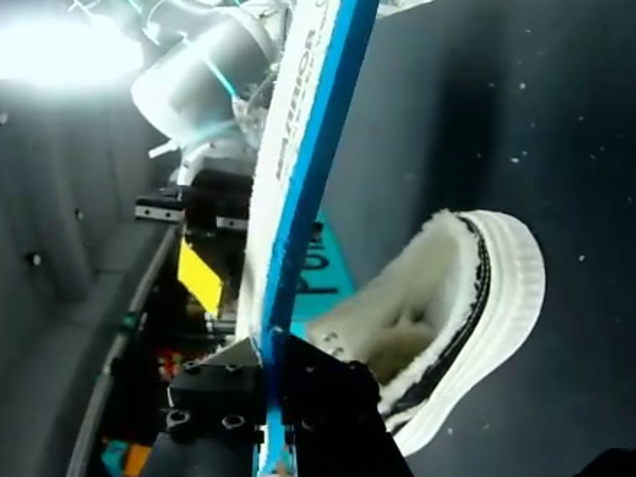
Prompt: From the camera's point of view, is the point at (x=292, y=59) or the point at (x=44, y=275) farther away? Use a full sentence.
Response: Checking the point at (x=44, y=275) against the point at (x=292, y=59), the farther from the camera turns out to be the point at (x=44, y=275).

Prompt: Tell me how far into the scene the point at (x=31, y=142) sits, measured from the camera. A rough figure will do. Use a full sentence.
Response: The point at (x=31, y=142) is at a depth of 6 feet.

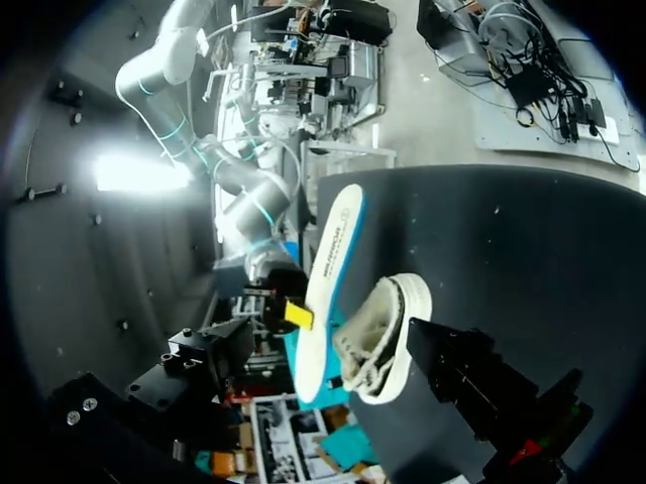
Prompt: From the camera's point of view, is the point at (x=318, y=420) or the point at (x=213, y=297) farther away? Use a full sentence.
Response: Checking the point at (x=213, y=297) against the point at (x=318, y=420), the farther from the camera turns out to be the point at (x=213, y=297).

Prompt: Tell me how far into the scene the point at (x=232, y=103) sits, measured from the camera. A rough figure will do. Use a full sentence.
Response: The point at (x=232, y=103) is at a depth of 3 feet.

